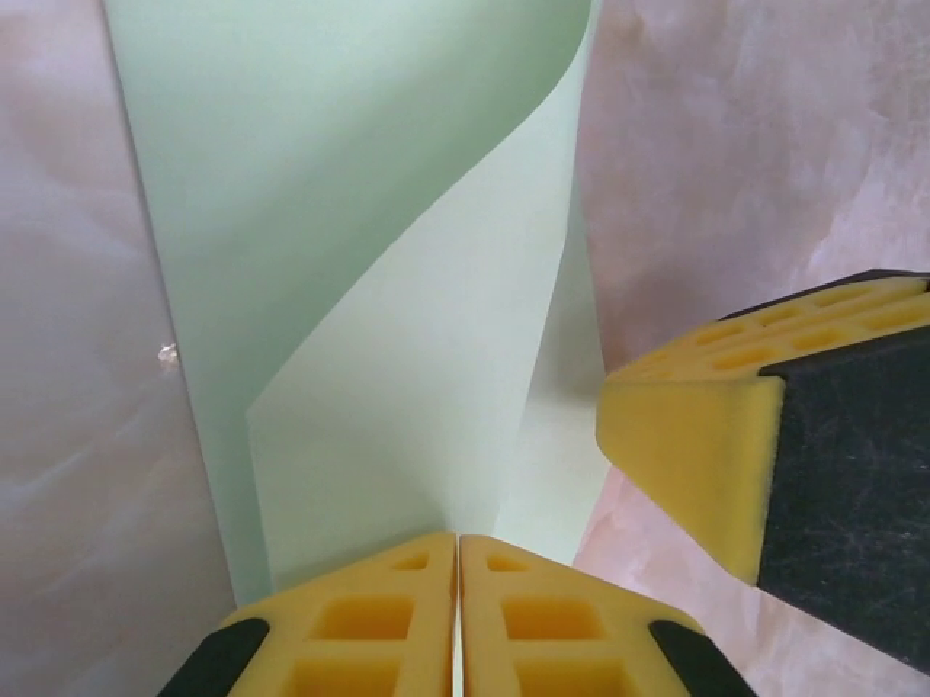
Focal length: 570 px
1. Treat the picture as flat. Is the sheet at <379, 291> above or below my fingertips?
above
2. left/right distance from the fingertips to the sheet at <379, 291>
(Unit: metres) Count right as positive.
-0.015
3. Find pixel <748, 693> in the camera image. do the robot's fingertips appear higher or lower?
higher
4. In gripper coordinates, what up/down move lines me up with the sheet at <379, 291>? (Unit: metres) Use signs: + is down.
-0.035
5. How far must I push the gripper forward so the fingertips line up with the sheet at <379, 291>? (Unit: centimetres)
3.2
